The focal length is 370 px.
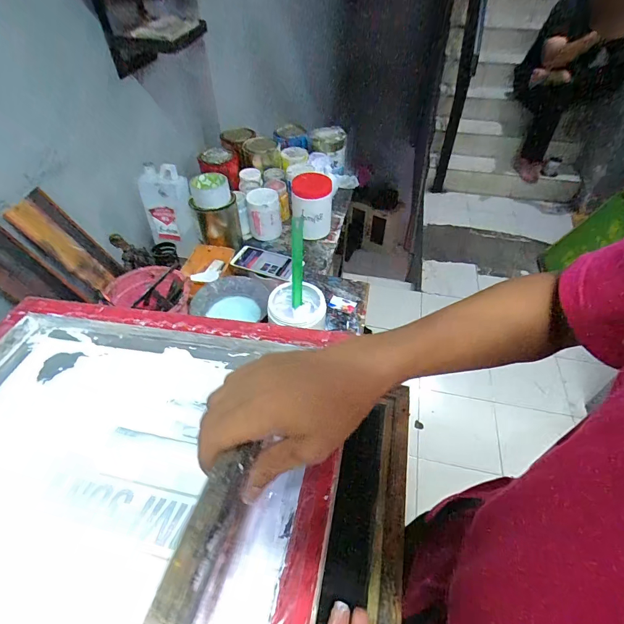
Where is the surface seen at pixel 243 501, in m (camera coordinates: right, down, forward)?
(-0.049, 0.136, 0.262)

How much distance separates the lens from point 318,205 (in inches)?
35.91

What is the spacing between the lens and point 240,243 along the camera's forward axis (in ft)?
3.180

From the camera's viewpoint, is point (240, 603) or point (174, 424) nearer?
point (240, 603)

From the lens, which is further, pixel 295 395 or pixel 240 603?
pixel 240 603

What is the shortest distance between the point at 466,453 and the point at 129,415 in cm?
150.7

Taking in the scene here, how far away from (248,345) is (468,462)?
1.451m

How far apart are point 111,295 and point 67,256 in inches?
4.48

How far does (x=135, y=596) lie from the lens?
315 mm

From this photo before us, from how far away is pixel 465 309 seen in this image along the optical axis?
32.9 cm

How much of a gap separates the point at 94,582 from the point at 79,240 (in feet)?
1.954

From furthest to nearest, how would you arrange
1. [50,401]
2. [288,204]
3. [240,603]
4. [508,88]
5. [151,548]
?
[508,88], [288,204], [50,401], [151,548], [240,603]

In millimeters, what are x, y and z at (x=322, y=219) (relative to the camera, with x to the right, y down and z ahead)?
(28, -238, 943)

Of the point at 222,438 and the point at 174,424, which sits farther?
the point at 174,424

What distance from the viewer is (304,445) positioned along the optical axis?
0.244m

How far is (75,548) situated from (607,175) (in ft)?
9.411

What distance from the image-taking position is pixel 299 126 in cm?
117.4

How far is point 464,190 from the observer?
2.623 metres

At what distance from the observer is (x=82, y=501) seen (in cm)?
36.9

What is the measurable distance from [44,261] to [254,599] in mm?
656

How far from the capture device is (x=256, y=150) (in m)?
1.046

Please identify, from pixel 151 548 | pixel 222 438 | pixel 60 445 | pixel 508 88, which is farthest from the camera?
pixel 508 88

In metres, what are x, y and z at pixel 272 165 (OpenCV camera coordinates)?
(-0.115, -0.429, 1.069)
